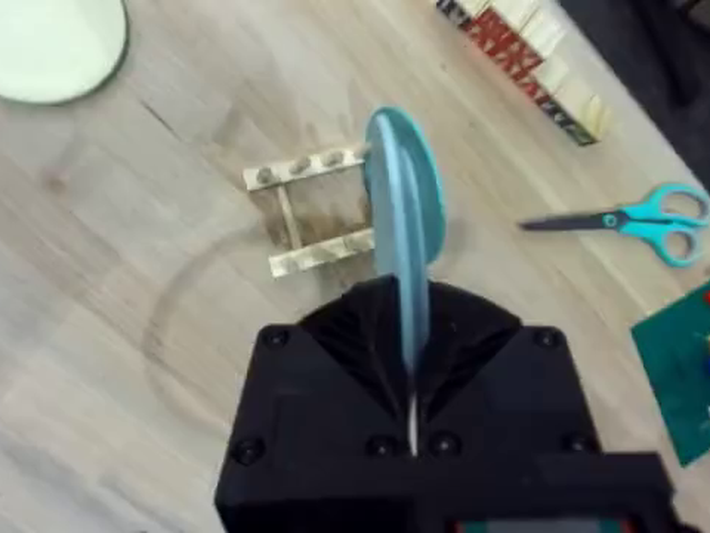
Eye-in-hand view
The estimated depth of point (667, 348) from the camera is 50.9cm.
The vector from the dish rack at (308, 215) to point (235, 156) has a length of 7.0cm.
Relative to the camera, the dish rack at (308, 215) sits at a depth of 43.7cm.
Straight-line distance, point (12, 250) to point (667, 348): 56.4cm.
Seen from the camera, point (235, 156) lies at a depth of 42.3cm.
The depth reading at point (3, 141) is 39.3cm.
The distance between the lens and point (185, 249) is 42.1cm.
